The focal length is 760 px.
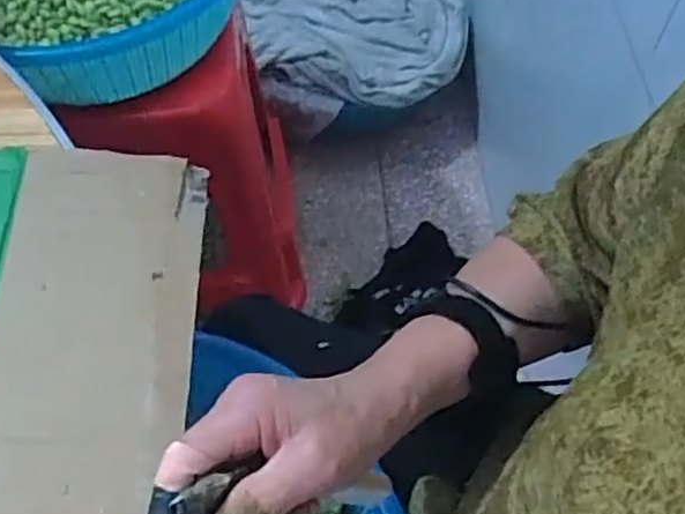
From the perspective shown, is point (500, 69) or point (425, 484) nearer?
point (425, 484)

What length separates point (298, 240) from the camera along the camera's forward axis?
132.0 cm

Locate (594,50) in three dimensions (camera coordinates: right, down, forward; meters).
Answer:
(0.437, -0.360, 1.341)

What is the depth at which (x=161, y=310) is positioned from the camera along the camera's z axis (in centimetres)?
42.6

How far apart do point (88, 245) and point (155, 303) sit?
0.058m

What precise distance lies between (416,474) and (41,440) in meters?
0.236

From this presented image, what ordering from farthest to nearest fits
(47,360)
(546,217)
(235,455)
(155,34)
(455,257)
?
(455,257)
(155,34)
(546,217)
(47,360)
(235,455)

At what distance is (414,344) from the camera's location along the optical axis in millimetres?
406

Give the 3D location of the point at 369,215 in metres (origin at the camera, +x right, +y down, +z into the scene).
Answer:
(0.046, -0.073, 1.337)

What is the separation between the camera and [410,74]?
49.83 inches

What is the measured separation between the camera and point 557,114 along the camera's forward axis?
4.423ft

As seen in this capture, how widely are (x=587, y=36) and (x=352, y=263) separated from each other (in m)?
0.574

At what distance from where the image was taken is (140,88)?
821mm

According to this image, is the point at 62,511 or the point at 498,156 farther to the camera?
the point at 498,156

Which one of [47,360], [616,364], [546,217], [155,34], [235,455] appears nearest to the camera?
[616,364]

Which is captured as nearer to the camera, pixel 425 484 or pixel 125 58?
pixel 425 484

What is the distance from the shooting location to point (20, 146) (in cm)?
48.9

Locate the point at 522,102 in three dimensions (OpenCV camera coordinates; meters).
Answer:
(0.316, -0.273, 1.351)

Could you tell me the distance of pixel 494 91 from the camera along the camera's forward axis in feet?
4.428

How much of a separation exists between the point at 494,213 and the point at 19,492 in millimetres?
1063

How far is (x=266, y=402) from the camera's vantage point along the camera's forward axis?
13.73 inches

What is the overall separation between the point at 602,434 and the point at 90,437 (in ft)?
0.824

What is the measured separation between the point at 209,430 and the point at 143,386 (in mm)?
77
